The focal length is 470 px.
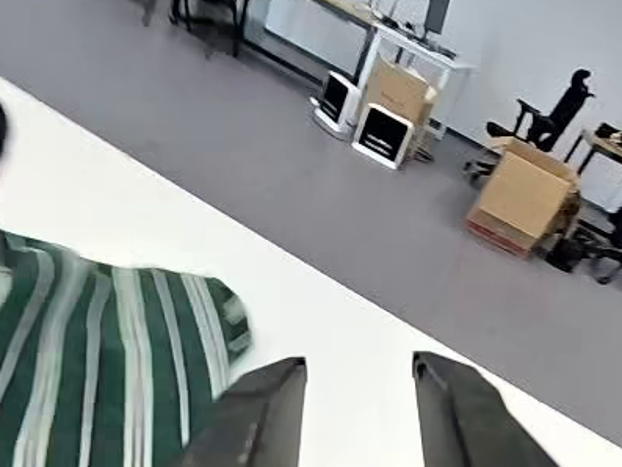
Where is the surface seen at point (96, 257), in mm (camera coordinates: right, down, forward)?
(-140, 18, 341)

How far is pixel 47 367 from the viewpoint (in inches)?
9.75

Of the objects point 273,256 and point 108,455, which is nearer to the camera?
point 108,455

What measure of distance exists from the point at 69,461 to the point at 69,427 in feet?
0.057

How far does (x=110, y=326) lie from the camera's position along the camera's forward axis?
284 mm

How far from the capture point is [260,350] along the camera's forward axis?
0.315m

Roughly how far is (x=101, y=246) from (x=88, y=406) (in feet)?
0.463

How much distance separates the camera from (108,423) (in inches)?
9.15

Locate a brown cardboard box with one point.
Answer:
[527, 199]

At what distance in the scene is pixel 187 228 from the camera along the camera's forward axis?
41.4 cm

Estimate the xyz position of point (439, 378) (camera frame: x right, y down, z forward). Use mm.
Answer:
(22, 25, 77)

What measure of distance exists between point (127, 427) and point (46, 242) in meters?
0.152

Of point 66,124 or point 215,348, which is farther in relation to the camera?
point 66,124

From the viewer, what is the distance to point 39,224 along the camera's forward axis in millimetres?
349

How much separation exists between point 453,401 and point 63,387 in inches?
8.97

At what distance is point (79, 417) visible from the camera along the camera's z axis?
0.759 feet

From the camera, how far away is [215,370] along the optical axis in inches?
11.00
